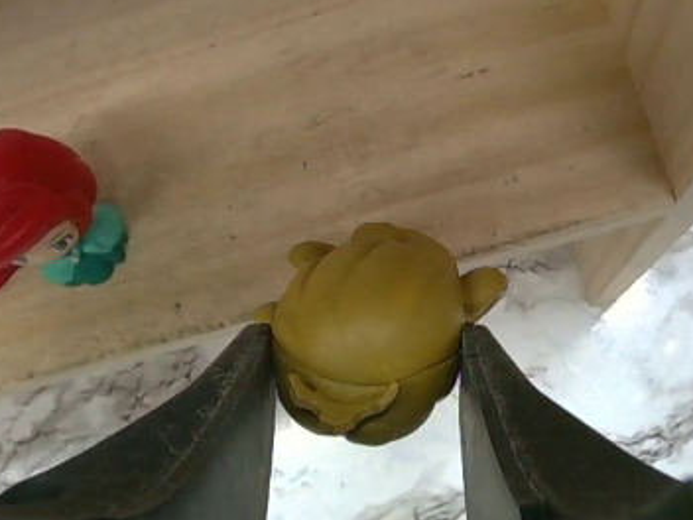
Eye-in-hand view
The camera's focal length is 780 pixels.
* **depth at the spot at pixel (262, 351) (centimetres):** 13
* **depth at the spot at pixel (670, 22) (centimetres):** 16
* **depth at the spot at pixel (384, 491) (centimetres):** 41
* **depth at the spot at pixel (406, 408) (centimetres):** 13
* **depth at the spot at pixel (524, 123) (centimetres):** 21
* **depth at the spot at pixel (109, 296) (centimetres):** 22
